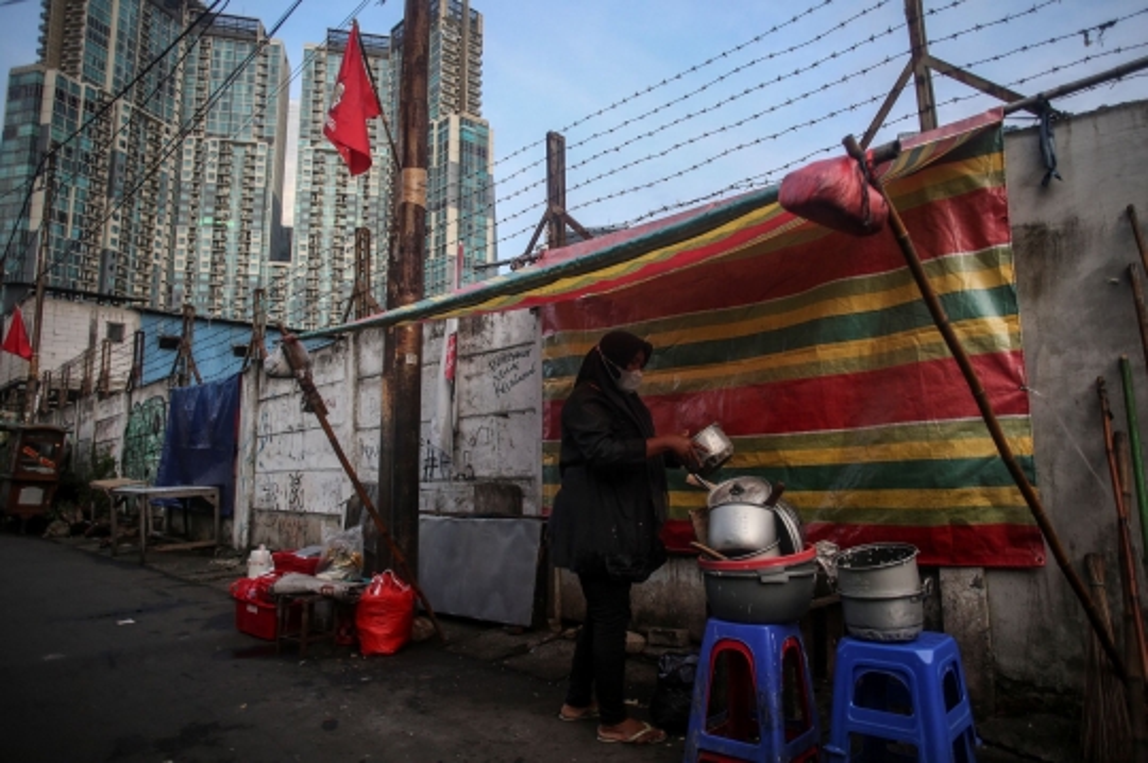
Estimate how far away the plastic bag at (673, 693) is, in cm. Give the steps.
Opposite edges: (681, 652), (668, 733)
Real span ≈ 36.9 cm
Span in the image = √((681 - 668)² + (733 - 652)²) = 82 px
Focal length ≈ 670 px
Depth = focal length × real span / span in the image = 670 × 36.9 / 82 = 301.5 cm
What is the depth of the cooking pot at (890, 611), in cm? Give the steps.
Opposite edges: (844, 622), (924, 611)
Real span ≈ 27.0 cm
Span in the image = √((924 - 844)² + (622 - 611)²) = 81 px
Depth = focal length × real span / span in the image = 670 × 27.0 / 81 = 223.3 cm
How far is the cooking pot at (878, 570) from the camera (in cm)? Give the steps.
Opposite edges: (836, 570), (918, 570)
Real span ≈ 27.6 cm
Span in the image = 918 - 836 = 82 px
Depth = focal length × real span / span in the image = 670 × 27.6 / 82 = 225.5 cm
